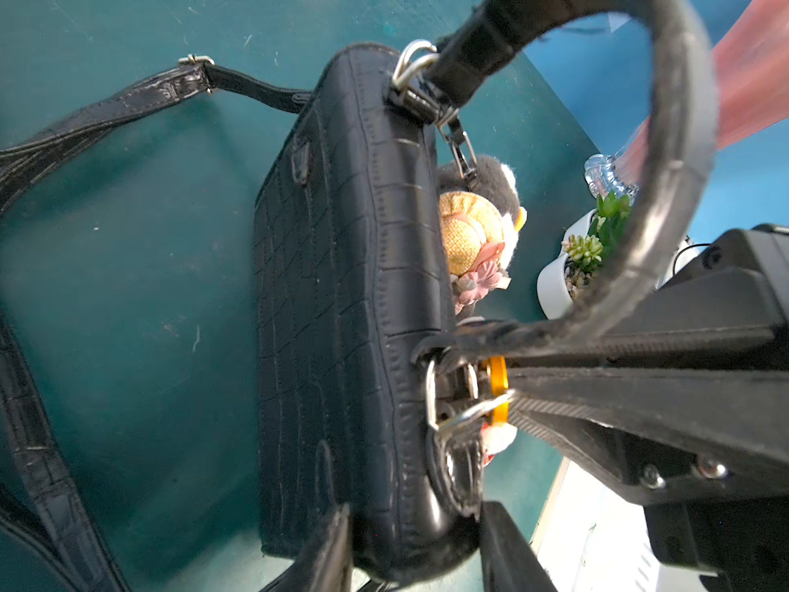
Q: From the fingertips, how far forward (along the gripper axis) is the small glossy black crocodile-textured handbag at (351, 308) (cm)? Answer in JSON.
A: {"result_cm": 3.1}
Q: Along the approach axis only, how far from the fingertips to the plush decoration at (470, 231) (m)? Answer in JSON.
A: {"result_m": 0.099}
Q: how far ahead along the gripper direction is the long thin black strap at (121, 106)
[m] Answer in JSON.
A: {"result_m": 0.154}
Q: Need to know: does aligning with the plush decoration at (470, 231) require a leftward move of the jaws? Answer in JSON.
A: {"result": false}
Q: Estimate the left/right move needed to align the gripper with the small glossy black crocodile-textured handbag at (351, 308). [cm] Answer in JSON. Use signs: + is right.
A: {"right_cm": -2.2}
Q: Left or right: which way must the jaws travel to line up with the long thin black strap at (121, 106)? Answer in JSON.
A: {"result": "left"}
